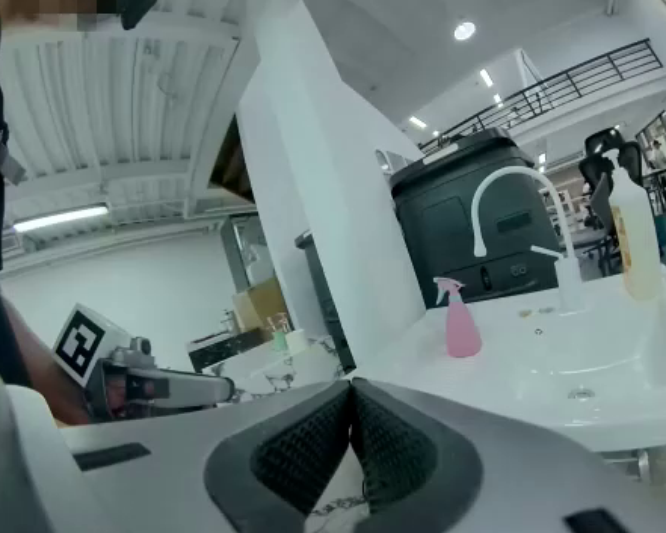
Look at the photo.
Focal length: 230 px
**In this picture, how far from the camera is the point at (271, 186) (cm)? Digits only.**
156.2

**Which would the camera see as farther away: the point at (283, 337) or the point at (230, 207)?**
point at (230, 207)

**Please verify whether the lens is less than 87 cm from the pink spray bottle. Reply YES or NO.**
YES.

